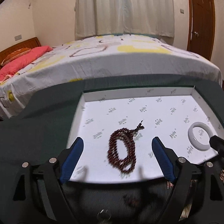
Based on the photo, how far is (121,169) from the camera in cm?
14.9

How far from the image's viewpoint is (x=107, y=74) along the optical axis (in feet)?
1.37

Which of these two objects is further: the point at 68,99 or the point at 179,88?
the point at 68,99

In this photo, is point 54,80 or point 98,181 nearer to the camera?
point 98,181

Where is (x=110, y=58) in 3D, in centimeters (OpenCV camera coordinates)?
(-0.9, -21.5, 39.2)

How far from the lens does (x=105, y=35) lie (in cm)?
133.5

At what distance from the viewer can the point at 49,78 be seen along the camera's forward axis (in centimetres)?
43.6

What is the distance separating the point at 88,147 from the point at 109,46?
590 mm

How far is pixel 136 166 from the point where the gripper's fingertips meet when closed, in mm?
65

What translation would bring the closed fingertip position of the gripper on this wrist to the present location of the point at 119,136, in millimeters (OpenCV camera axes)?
(6, 10, 56)

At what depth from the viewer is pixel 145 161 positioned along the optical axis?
15.5cm

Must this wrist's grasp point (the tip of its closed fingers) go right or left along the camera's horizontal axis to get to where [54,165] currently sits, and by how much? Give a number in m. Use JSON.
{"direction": "left", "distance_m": 0.053}

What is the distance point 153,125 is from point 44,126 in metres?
0.26

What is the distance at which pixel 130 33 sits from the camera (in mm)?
1327

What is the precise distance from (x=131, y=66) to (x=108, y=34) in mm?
1402

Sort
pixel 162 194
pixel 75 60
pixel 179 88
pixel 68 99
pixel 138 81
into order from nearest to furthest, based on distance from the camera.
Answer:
pixel 162 194, pixel 179 88, pixel 68 99, pixel 138 81, pixel 75 60

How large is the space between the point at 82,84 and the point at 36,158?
0.30 meters

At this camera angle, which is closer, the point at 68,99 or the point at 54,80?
the point at 68,99

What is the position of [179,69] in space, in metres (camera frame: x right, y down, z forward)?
(0.300, -0.193, 0.379)

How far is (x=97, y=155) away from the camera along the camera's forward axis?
172 mm

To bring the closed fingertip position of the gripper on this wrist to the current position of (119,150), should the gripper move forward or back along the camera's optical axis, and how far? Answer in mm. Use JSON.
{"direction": "forward", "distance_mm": 43}

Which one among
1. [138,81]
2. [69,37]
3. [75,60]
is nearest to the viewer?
[138,81]

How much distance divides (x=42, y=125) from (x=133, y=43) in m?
0.66

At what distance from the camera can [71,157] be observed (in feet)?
0.28

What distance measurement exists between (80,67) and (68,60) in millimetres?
87

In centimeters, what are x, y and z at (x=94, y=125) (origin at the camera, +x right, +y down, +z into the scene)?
(-3.6, 2.9, 21.9)

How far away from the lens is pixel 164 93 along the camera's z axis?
262 millimetres
